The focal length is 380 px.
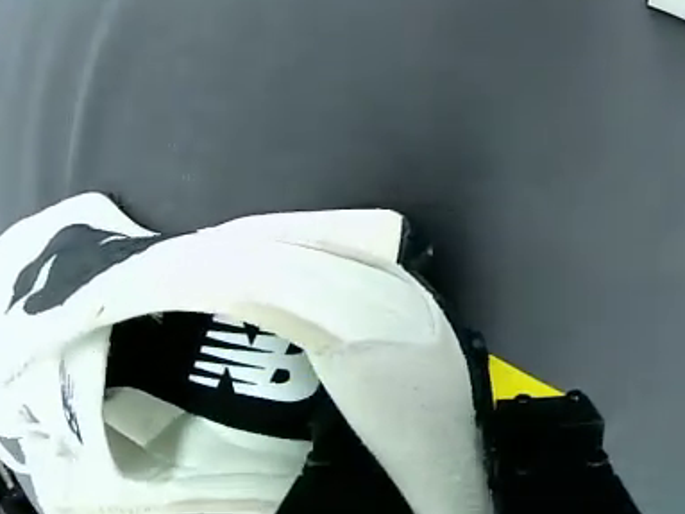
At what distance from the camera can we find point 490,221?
0.145 metres

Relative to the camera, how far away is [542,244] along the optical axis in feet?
0.467

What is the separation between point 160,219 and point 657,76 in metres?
0.256

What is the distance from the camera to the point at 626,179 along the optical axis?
130mm

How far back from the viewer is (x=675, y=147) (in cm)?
12.2

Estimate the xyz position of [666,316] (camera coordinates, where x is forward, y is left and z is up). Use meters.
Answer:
(0.136, -0.158, -0.035)

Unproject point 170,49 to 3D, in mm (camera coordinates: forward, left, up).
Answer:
(160, 98, 99)

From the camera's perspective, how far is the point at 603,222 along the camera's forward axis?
136 mm

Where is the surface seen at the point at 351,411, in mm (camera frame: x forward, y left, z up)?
(72, 0, -31)

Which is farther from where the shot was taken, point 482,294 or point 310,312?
point 482,294

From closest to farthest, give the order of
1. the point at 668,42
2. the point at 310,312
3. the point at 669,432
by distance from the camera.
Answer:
the point at 310,312
the point at 668,42
the point at 669,432

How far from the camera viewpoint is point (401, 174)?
149 millimetres

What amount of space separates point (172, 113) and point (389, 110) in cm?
10.7

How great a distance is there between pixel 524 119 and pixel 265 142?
0.112m

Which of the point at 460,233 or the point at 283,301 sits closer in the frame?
the point at 283,301

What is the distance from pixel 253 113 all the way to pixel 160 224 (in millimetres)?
71

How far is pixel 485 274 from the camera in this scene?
5.87 inches

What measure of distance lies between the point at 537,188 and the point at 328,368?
0.118 m

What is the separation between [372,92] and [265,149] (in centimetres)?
5.2

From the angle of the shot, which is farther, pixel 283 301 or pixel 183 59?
pixel 183 59

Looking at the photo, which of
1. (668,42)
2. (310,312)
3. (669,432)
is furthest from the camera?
(669,432)

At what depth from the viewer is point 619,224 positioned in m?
0.134

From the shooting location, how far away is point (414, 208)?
0.492ft
